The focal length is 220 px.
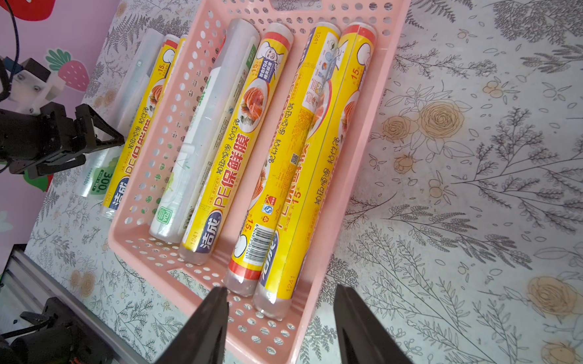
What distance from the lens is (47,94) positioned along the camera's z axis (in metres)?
0.31

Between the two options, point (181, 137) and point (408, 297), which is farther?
point (181, 137)

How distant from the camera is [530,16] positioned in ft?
0.76

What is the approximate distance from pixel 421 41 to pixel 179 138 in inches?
12.91

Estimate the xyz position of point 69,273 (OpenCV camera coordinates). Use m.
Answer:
(-0.420, 0.161, 0.398)

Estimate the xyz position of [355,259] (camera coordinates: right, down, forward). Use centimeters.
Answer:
(6.7, 7.6, 24.3)

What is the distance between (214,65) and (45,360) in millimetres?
466

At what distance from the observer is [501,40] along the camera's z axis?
237 mm

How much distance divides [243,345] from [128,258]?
0.531ft

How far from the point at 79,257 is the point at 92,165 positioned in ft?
0.57

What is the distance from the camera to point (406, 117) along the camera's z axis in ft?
0.83

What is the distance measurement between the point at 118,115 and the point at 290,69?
1.033 ft

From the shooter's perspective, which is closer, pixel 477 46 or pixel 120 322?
pixel 477 46

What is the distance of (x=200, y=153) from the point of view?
28.9cm

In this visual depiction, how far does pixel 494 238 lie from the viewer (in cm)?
20.9

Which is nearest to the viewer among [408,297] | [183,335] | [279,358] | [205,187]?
[183,335]

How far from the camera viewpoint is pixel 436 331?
0.21 m

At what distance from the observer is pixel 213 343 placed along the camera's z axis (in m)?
0.08

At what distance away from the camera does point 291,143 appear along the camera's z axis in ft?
0.82

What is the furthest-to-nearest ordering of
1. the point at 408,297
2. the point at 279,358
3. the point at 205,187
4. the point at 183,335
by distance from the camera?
the point at 205,187, the point at 408,297, the point at 279,358, the point at 183,335

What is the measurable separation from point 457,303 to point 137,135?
46.4cm

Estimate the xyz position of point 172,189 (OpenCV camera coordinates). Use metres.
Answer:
(-0.159, 0.009, 0.286)
